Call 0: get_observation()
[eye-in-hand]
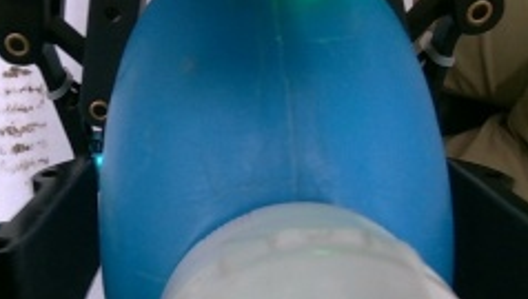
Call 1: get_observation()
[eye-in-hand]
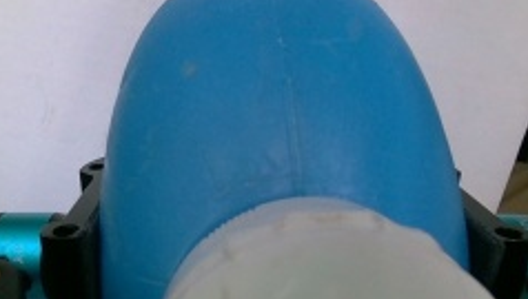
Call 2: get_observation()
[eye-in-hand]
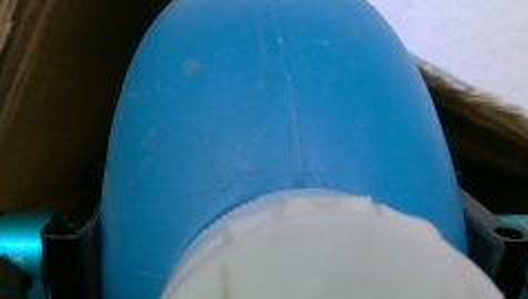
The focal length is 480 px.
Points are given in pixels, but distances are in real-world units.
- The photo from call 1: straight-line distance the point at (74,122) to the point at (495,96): 32.6cm
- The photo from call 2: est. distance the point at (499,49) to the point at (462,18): 2.6cm
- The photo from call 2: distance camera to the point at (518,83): 26.9cm
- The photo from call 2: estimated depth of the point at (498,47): 26.8cm
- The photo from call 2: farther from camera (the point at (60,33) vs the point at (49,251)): the point at (60,33)
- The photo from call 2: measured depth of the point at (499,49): 26.8cm
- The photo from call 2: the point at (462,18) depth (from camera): 26.8cm
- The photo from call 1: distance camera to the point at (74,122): 37.7cm
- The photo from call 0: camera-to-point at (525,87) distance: 47.6cm
